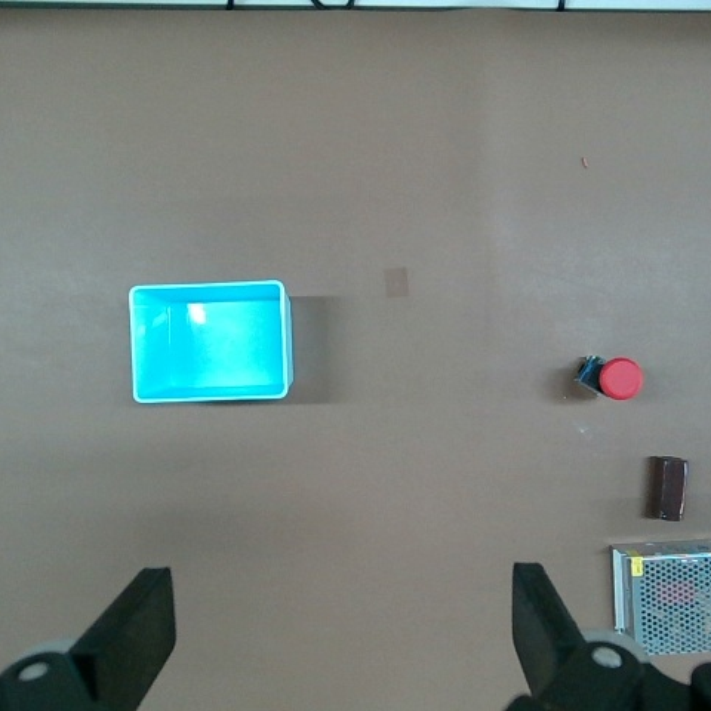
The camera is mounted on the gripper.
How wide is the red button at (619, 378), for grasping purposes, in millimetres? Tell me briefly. Best guess: 41mm.
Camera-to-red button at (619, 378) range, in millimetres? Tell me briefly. Roughly 527mm from the viewpoint.
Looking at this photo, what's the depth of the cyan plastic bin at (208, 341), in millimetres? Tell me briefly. Roughly 602mm.
